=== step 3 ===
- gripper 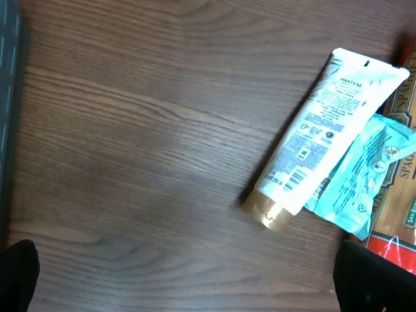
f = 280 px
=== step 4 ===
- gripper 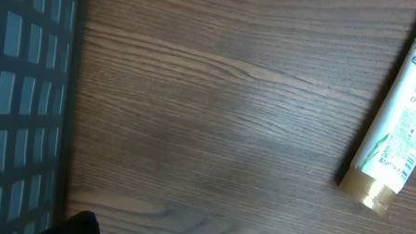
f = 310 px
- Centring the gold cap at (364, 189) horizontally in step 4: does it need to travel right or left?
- Left.
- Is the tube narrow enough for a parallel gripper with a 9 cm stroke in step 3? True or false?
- True.
